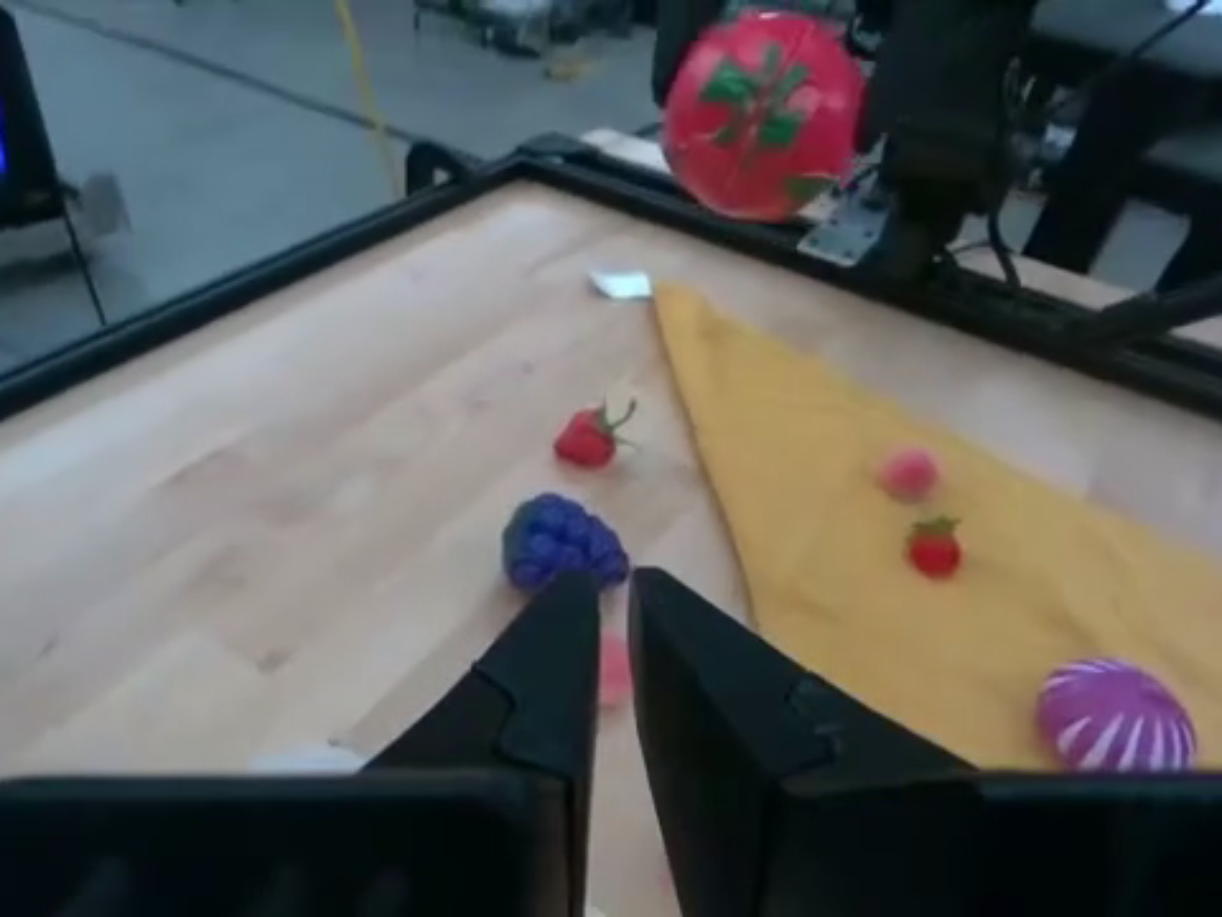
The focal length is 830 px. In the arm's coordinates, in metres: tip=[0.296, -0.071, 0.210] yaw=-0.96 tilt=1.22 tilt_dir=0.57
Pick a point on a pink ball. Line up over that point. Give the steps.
Pink ball: at (910, 475)
Where the gripper would land: below the image
Error right in the image ~ 0.223 m
Error up in the image ~ 0.281 m
Image right, in the arm's axes = (cos(yaw), sin(yaw)) = (cos(-0.96), sin(-0.96)) = (0.574, -0.819)
Image up, in the arm's axes = (-sin(yaw), cos(yaw)) = (0.819, 0.574)
Move = error right * image right + error up * image up = 0.223 * (0.574, -0.819) + 0.281 * (0.819, 0.574) = (0.358, -0.021) m
Target = tip + move = (0.296, -0.071) + (0.358, -0.021) = (0.654, -0.092) m
Length of the move = sqrt(0.358**2 + (-0.021)**2) = 0.359 m
Lined up before moving (within 0.02 m)? 0.359 >= 0.02, so no
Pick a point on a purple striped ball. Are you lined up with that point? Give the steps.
Purple striped ball: at (1113, 724)
Where the gripper would land: below the image
Error right in the image ~ 0.240 m
Error up in the image ~ 0.111 m
Image right, in the arm's axes = (cos(yaw), sin(yaw)) = (cos(-0.96), sin(-0.96)) = (0.574, -0.819)
Image up, in the arm's axes = (-sin(yaw), cos(yaw)) = (0.819, 0.574)
Move = error right * image right + error up * image up = 0.240 * (0.574, -0.819) + 0.111 * (0.819, 0.574) = (0.229, -0.133) m
Target = tip + move = (0.296, -0.071) + (0.229, -0.133) = (0.525, -0.204) m
Length of the move = sqrt(0.229**2 + (-0.133)**2) = 0.265 m
Lined up (within 0.02 m)? 0.265 >= 0.02, so no
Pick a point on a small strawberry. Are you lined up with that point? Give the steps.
Small strawberry: at (589, 441)
Where the gripper would land: below the image
Error right in the image ~ 0.041 m
Error up in the image ~ 0.299 m
Image right, in the arm's axes = (cos(yaw), sin(yaw)) = (cos(-0.96), sin(-0.96)) = (0.574, -0.819)
Image up, in the arm's axes = (-sin(yaw), cos(yaw)) = (0.819, 0.574)
Move = error right * image right + error up * image up = 0.041 * (0.574, -0.819) + 0.299 * (0.819, 0.574) = (0.268, 0.138) m
Target = tip + move = (0.296, -0.071) + (0.268, 0.138) = (0.564, 0.067) m
Length of the move = sqrt(0.268**2 + 0.138**2) = 0.301 m
Lined up (within 0.02 m)? 0.301 >= 0.02, so no
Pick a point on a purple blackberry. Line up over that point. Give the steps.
Purple blackberry: at (561, 538)
Where the gripper would land: below the image
Error right in the image ~ 0.020 m
Error up in the image ~ 0.196 m
Image right, in the arm's axes = (cos(yaw), sin(yaw)) = (cos(-0.96), sin(-0.96)) = (0.574, -0.819)
Image up, in the arm's axes = (-sin(yaw), cos(yaw)) = (0.819, 0.574)
Move = error right * image right + error up * image up = 0.020 * (0.574, -0.819) + 0.196 * (0.819, 0.574) = (0.172, 0.096) m
Target = tip + move = (0.296, -0.071) + (0.172, 0.096) = (0.468, 0.025) m
Length of the move = sqrt(0.172**2 + 0.096**2) = 0.197 m
Lined up before moving (within 0.02 m)? 0.197 >= 0.02, so no
